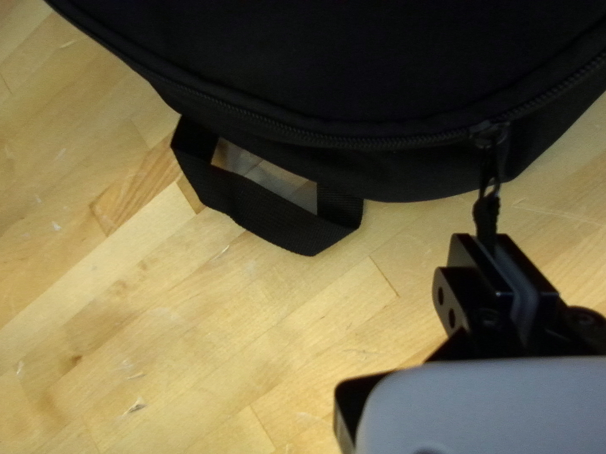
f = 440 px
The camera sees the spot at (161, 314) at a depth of 274 mm.
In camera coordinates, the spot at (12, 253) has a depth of 311 mm.
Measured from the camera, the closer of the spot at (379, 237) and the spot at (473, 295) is the spot at (473, 295).
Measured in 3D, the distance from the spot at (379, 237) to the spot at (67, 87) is 245 mm.
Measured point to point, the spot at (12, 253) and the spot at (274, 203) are 203 mm apart.
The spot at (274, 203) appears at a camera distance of 247 mm.
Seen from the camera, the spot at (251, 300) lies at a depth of 259 mm.
